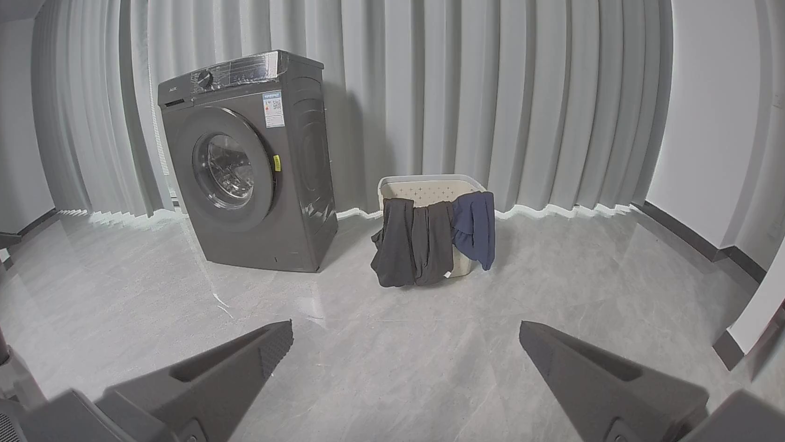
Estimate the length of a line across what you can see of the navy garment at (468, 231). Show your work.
True size ≈ 13.8 cm
Edge pixels: (453, 231), (495, 231)
Size in the image = 495 − 453 = 42 px
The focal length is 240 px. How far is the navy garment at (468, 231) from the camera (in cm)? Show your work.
Depth = focal length × true size / size in the image = 240 × 13.8 / 42 = 78.9 cm
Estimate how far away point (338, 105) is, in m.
1.19
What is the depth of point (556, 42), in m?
1.00
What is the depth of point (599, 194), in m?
1.35
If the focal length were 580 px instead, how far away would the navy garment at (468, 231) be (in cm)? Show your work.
Depth = focal length × true size / size in the image = 580 × 13.8 / 42 = 190.6 cm
